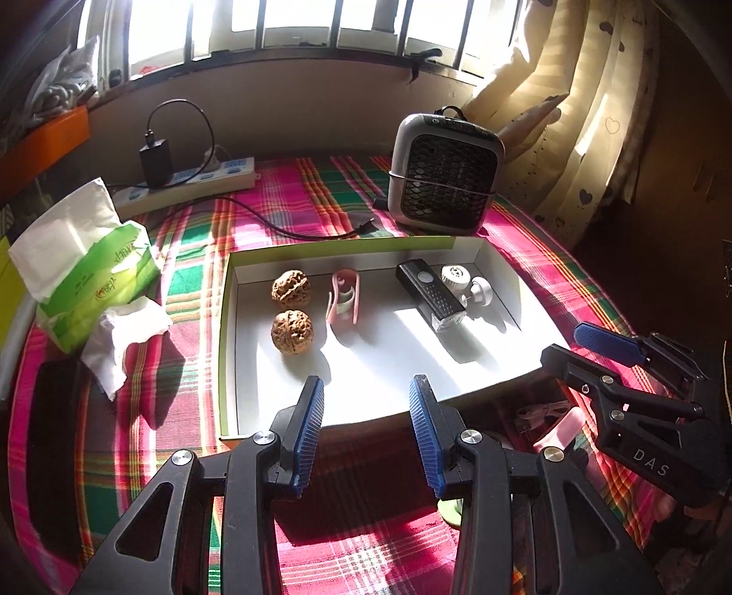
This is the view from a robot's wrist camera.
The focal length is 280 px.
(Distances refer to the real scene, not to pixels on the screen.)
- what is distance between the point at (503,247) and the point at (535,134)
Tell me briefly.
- About 37.4 centimetres.
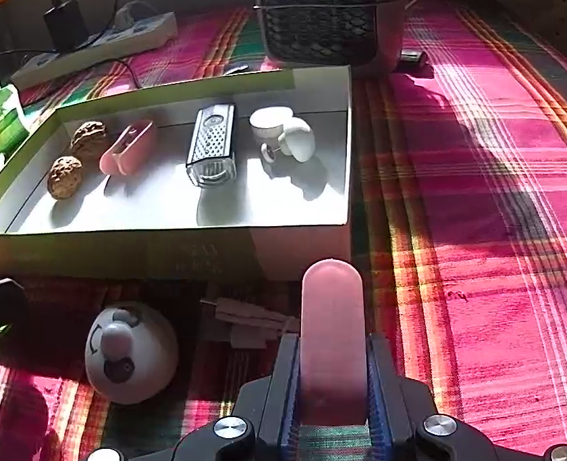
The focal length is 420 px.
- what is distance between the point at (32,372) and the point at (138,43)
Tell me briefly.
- About 41.6 centimetres.
